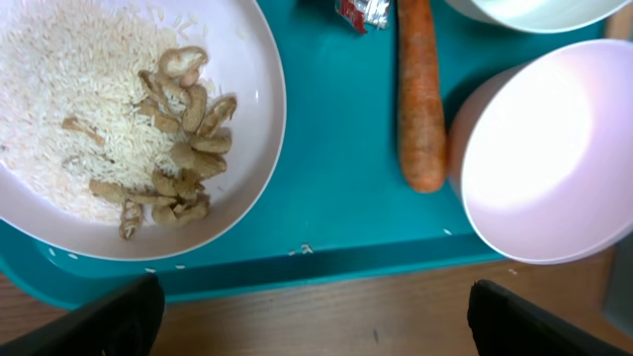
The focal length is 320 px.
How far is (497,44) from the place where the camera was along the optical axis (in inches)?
7.41

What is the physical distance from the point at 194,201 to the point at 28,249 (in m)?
0.116

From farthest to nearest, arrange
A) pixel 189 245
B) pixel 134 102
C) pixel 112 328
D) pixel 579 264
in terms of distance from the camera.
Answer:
pixel 579 264, pixel 189 245, pixel 134 102, pixel 112 328

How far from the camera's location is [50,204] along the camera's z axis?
18.9cm

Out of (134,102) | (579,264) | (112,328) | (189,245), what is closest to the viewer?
(112,328)

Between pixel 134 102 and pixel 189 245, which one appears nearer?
pixel 134 102

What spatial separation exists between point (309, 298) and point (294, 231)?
0.057 metres

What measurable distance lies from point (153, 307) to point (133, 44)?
0.144 m

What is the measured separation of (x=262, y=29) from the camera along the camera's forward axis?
165 mm

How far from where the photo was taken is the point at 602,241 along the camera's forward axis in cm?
18.2

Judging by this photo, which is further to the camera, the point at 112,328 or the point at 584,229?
the point at 584,229

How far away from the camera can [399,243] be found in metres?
0.227

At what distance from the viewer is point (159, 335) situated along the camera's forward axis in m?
0.241

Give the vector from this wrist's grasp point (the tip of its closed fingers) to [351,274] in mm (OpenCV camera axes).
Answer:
(24, 31, 122)

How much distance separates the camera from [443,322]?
0.255 meters

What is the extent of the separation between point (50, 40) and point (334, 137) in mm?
161

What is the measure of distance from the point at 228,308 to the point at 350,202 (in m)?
0.121

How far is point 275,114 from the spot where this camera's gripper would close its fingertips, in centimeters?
11.5

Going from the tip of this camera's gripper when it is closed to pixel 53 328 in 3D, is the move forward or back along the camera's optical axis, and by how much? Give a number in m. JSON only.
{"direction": "back", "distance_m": 0.034}

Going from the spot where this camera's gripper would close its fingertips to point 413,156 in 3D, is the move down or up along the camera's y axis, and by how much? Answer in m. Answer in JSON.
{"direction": "up", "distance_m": 0.046}

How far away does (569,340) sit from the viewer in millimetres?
61

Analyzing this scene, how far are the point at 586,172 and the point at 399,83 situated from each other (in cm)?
13.7

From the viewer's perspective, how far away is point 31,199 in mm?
185

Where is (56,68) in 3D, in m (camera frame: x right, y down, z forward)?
(-0.140, -0.059, 0.171)

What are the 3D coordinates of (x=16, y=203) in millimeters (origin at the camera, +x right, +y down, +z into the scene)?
(-172, 14, 181)

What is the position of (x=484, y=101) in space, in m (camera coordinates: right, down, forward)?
(0.085, -0.040, 0.162)

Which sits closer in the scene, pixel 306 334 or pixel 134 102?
pixel 134 102
